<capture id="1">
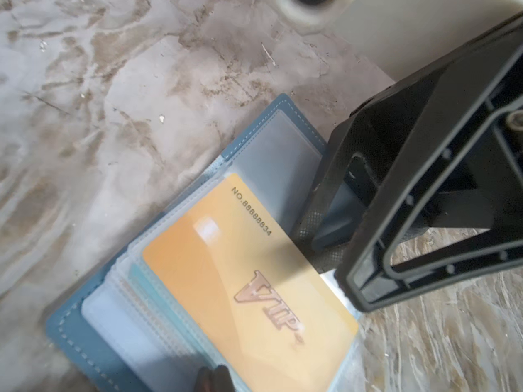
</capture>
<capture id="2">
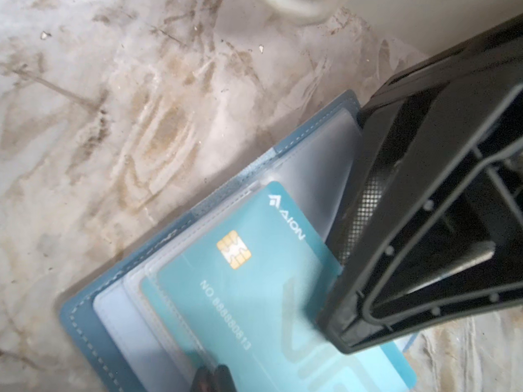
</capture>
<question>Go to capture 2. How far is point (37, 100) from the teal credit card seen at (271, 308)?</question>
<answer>That's roughly 0.116 m.</answer>
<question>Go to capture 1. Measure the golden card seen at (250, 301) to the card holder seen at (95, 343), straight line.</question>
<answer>Roughly 0.056 m in a straight line.</answer>
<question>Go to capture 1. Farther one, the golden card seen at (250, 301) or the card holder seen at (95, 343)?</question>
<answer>The golden card, I'd say.</answer>
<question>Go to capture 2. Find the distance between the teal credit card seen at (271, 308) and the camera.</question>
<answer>Somewhere near 0.094 m.</answer>
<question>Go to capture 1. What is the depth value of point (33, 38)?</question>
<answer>Its depth is about 0.117 m.</answer>
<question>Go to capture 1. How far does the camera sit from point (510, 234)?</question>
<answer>Roughly 0.105 m.</answer>
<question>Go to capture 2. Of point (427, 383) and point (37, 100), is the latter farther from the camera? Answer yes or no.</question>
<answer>no</answer>
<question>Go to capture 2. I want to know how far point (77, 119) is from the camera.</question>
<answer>It's 0.105 m away.</answer>
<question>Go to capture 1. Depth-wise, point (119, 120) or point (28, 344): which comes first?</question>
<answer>Point (28, 344) is closer.</answer>
